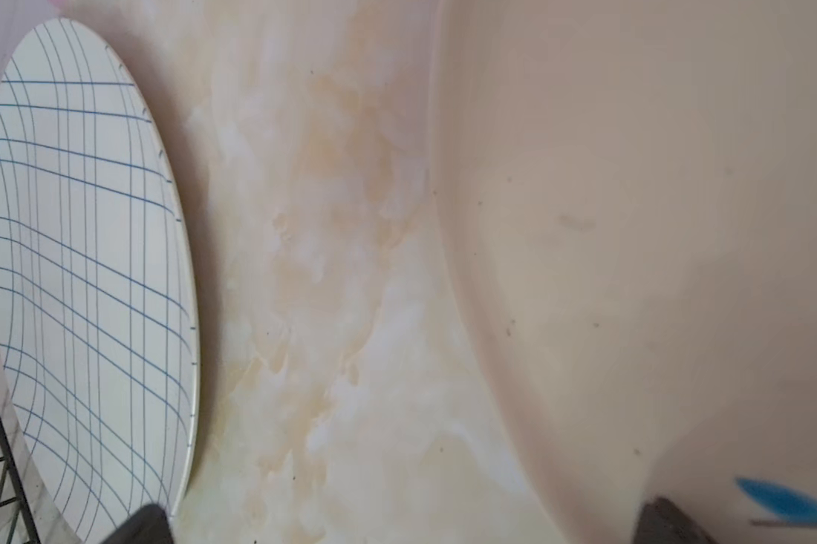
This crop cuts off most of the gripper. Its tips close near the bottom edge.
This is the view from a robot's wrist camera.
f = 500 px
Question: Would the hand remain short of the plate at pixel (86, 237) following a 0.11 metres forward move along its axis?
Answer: Yes

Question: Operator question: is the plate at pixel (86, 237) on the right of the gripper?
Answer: No

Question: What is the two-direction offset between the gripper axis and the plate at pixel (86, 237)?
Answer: Left by 0.158 metres / down by 0.022 metres

